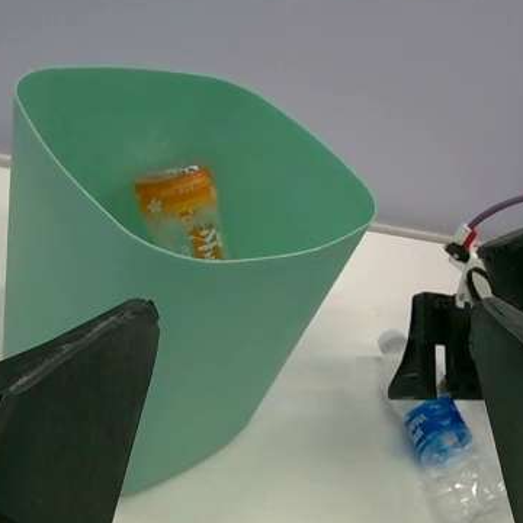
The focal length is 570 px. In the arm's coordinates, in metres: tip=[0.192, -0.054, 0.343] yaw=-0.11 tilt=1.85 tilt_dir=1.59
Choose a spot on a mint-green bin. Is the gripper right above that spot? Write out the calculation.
Mint-green bin: pixel (92, 127)
Where the gripper would land: below the picture
Error right in the picture: about -0.136 m
Error up in the picture: about 0.274 m
Picture right, in the arm's axes = (cos(yaw), sin(yaw)) = (cos(-0.11), sin(-0.11)) = (0.994, -0.110)
Picture up, in the arm's axes = (-sin(yaw), cos(yaw)) = (0.110, 0.994)
Move = error right * picture right + error up * picture up = -0.136 * (0.994, -0.110) + 0.274 * (0.110, 0.994) = (-0.105, 0.287) m
Goal = tip + move = (0.192, -0.054) + (-0.105, 0.287) = (0.087, 0.233) m
Length of the move = sqrt((-0.105)^2 + 0.287^2) = 0.306 m
Lined up (within 0.02 m)? 0.306 >= 0.02, so no
